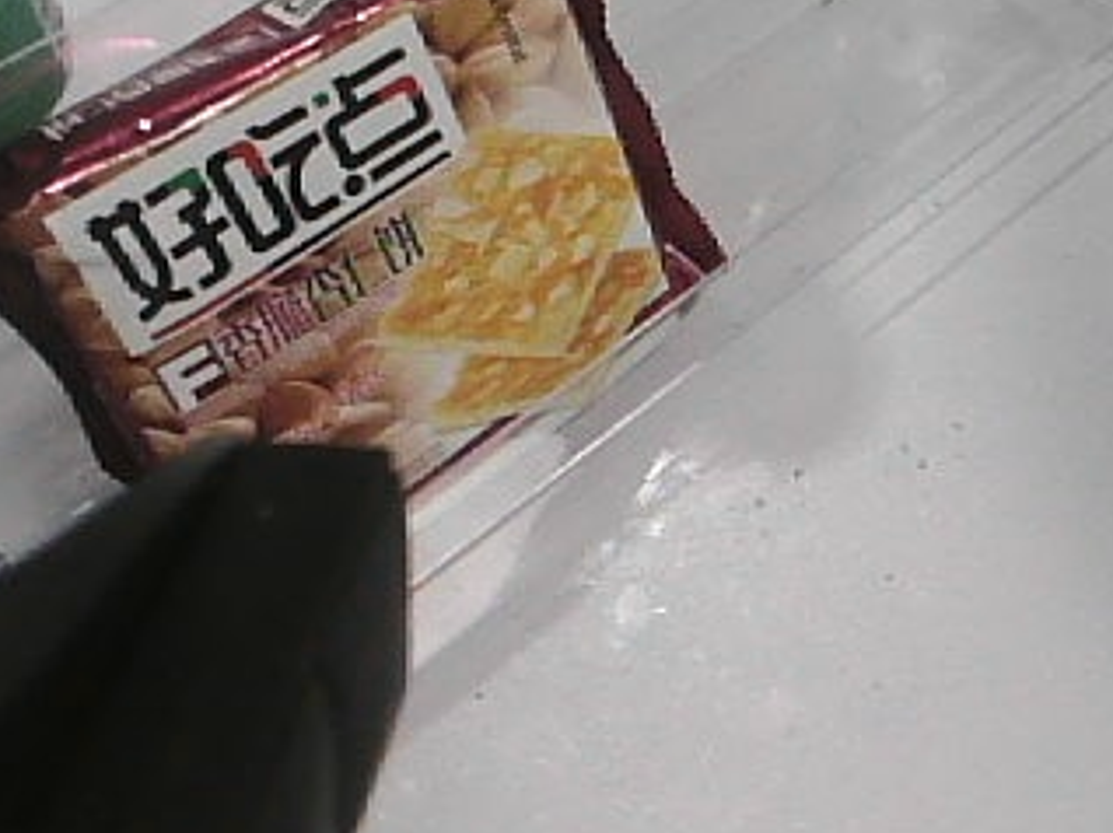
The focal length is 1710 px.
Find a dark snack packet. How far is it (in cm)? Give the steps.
Position in the image: (379, 215)
Edges: (65, 380), (634, 86)
Apparent span = √((634 - 65)² + (380 - 86)²) = 640 px
Actual span ≈ 13.7 cm
Depth = focal length × actual span / apparent span = 1710 × 13.7 / 640 = 36.6 cm
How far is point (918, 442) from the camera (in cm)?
42.8
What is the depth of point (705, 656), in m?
0.393
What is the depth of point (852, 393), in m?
0.438
